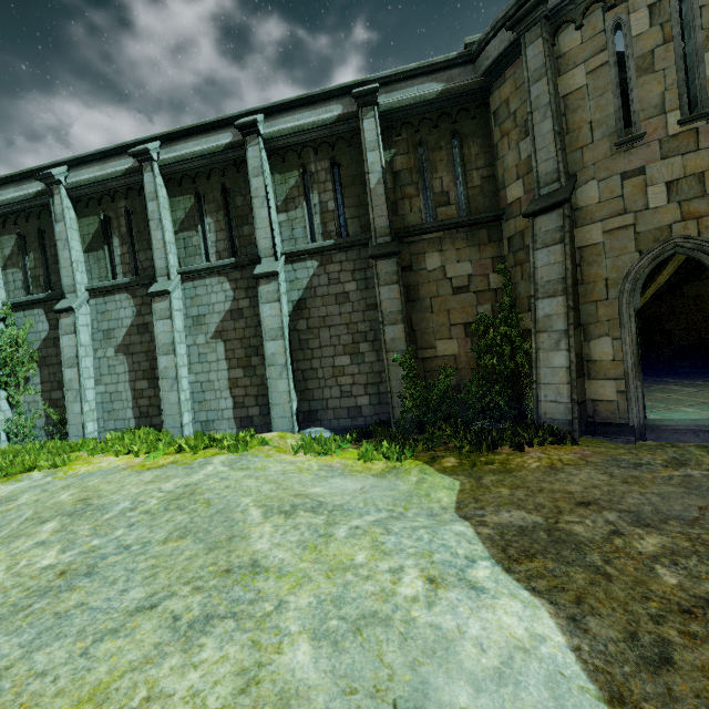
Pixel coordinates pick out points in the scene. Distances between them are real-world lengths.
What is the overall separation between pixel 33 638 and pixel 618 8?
43.9ft

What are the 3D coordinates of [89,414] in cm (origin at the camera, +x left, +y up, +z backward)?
(909, -207, -1215)

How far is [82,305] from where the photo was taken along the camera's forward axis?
1236cm

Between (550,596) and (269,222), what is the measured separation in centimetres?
1086

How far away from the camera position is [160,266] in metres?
11.7

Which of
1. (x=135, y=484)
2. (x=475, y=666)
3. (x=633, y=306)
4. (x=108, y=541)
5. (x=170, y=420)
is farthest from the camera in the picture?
(x=170, y=420)

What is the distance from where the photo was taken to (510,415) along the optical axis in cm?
949

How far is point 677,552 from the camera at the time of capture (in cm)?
379

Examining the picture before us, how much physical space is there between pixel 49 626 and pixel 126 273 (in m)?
11.8

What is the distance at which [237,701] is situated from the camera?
231 cm

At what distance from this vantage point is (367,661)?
258cm

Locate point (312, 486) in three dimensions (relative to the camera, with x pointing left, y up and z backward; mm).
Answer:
(767, -2445, -6547)

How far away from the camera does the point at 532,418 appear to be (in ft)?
28.2

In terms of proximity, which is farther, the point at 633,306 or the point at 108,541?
the point at 633,306

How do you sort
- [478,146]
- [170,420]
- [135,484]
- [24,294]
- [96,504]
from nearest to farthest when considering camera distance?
[96,504], [135,484], [478,146], [170,420], [24,294]

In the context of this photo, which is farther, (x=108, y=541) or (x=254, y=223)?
(x=254, y=223)

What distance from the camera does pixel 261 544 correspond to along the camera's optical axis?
420 cm

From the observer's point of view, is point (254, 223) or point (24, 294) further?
point (24, 294)

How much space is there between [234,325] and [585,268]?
9.86 m

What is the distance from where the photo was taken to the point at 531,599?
10.1 feet

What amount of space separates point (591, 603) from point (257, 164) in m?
12.3

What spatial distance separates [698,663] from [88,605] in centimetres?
516

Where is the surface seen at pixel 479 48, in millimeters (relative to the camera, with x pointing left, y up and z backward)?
(-3373, 8290, -9594)
